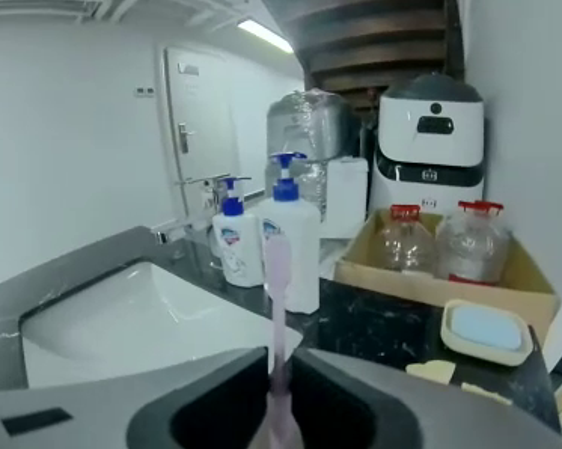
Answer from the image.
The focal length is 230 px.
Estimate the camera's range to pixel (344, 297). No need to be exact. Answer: I'd say 31 cm.
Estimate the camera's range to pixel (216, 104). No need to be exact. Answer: I'd say 267 cm.
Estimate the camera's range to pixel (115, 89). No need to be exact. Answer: I'd say 167 cm.
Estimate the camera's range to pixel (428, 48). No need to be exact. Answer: I'd say 137 cm.
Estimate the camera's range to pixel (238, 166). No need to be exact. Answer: I'd say 316 cm.
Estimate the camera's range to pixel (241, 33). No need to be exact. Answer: I'd say 273 cm.
